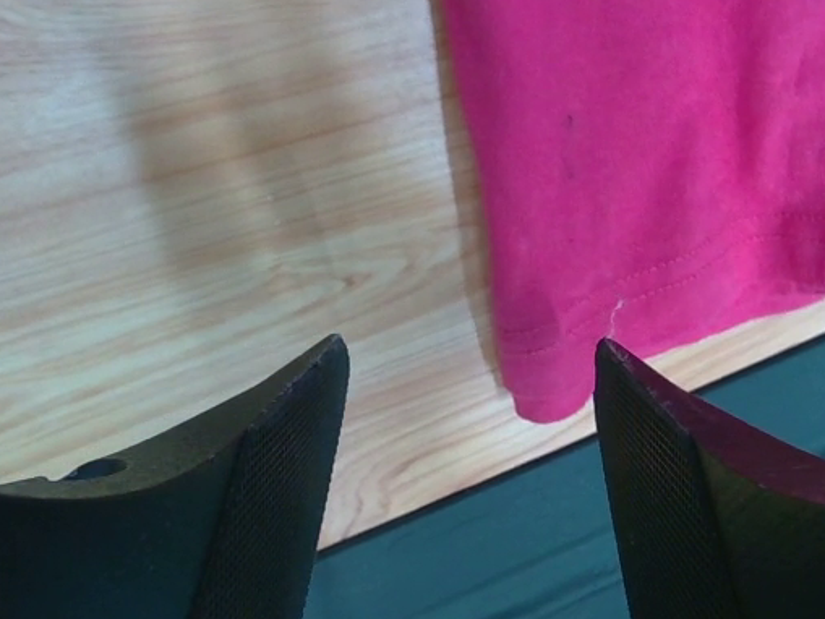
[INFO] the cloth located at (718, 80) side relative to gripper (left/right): right
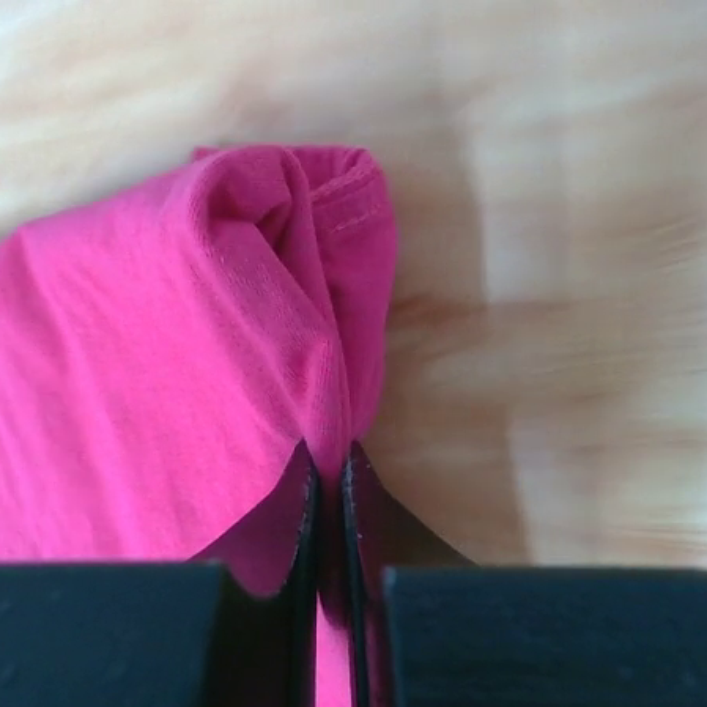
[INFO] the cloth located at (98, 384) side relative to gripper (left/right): left
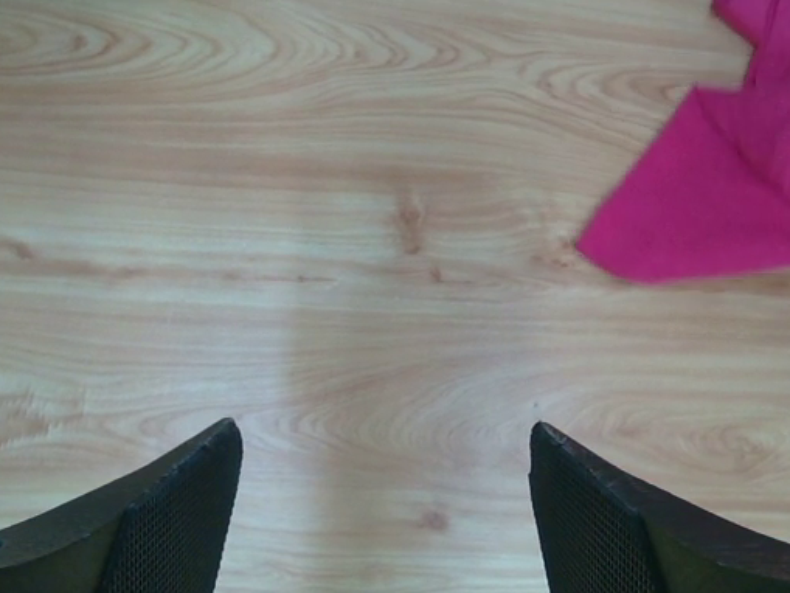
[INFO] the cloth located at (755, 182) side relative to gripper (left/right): right
